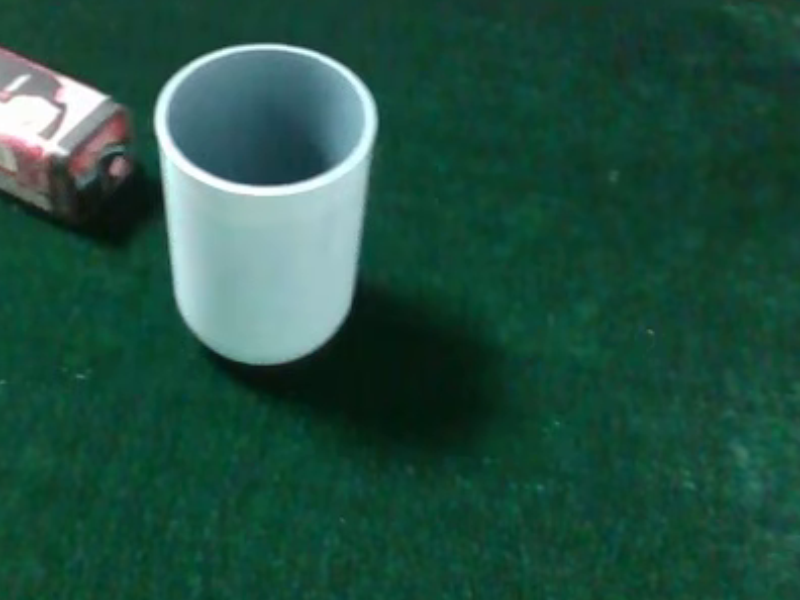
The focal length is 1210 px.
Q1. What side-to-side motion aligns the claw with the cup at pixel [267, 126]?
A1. 0.020 m to the left to line up with the cup at pixel [267, 126].

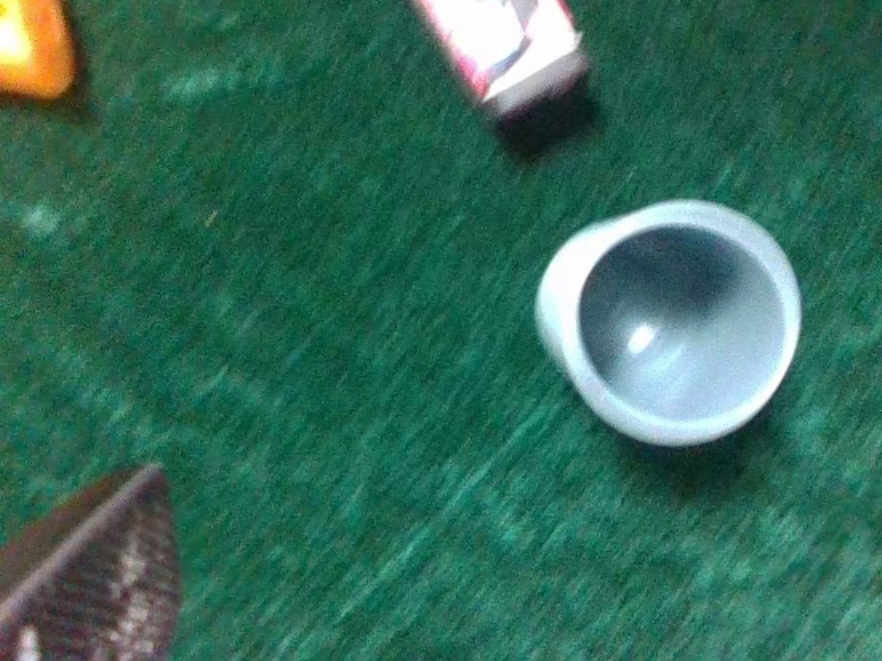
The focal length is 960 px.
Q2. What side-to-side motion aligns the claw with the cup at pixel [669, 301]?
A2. 0.059 m to the right to line up with the cup at pixel [669, 301].

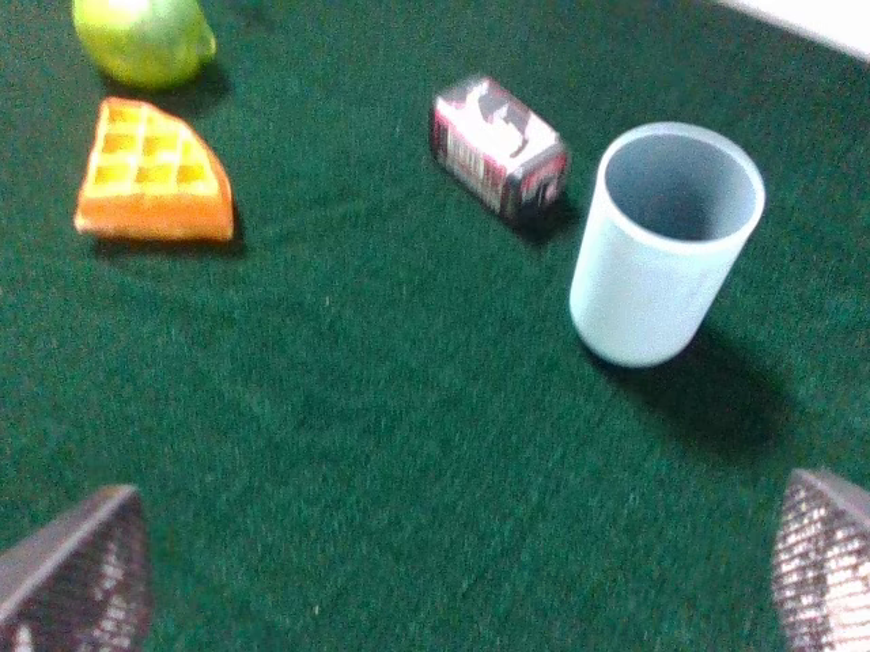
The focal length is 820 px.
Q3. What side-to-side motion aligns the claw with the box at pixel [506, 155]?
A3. 0.038 m to the right to line up with the box at pixel [506, 155].

